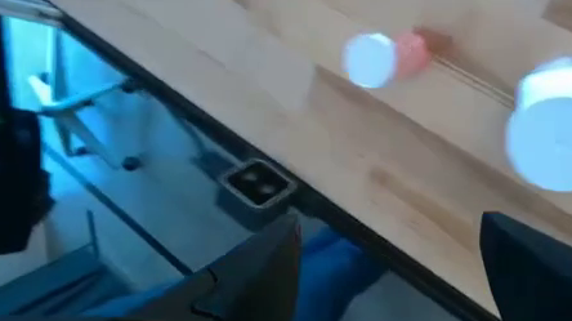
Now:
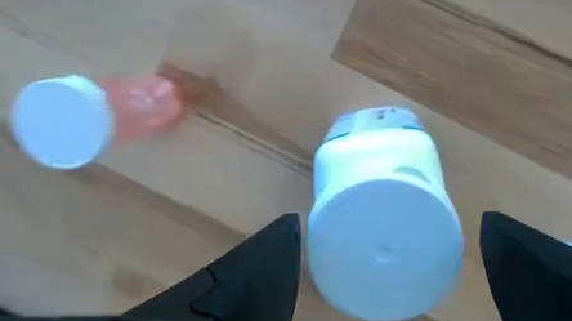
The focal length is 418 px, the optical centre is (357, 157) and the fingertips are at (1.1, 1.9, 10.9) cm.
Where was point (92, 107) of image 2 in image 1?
[387, 52]
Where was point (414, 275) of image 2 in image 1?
out of view
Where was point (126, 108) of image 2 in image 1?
[401, 55]
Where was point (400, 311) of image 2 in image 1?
[566, 186]
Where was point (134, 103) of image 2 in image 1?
[403, 52]
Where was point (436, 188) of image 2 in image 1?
out of view
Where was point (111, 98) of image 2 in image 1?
[396, 47]
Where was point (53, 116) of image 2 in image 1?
[366, 57]
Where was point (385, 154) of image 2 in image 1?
[571, 81]
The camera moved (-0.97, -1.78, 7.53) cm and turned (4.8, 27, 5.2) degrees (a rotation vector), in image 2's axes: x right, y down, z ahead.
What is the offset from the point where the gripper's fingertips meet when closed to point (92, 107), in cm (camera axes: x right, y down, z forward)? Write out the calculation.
Same point in image 1: (387, 52)
Lens distortion: small
With the camera's turn undone = (387, 52) rotated by (-4.8, -27, -5.2) degrees = (173, 89)
Disparity in x = 173 − 92 = 81 px
Pixels from centre = 173 − 357 = -184 px
Depth = (focal length × move right − pixels from centre × move ahead) ÷ disparity = (418 × (-0.97) − (-184) × 7.53) ÷ 81 = (-405.46 − (-1385.52)) ÷ 81 = 980.06 ÷ 81 = 12.1 cm
Right of the camera = (x − centre x) × depth ÷ focal length = (92 − 357) × 12.1 ÷ 418 = -7.7 cm
Down from the camera = (y − centre y) × depth ÷ focal length = (107 − 157) × 12.1 ÷ 418 = -1.4 cm
Offset = (right, down, depth) − fingertips = (-7.7, -1.4, 12.1) − (1.1, 1.9, 10.9) = (-8.8, -3.3, 1.2) cm
Would the fingertips close on that exact spot? no
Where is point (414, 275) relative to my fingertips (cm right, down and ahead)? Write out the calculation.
Same point in image 1: out of view, so can't triangulate
Depth by eye ≈ 10.0 cm
Right of the camera = (x − centre x) × depth ÷ focal length = (414 − 357) × 10.0 ÷ 418 = 1.4 cm
Down from the camera = (y − centre y) × depth ÷ focal length = (275 − 157) × 10.0 ÷ 418 = 2.8 cm
Offset = (right, down, depth) − fingertips = (1.4, 2.8, 10.0) − (1.1, 1.9, 10.9) = (0.3, 0.9, -0.9) cm
Would the fingertips close on that exact spot? yes
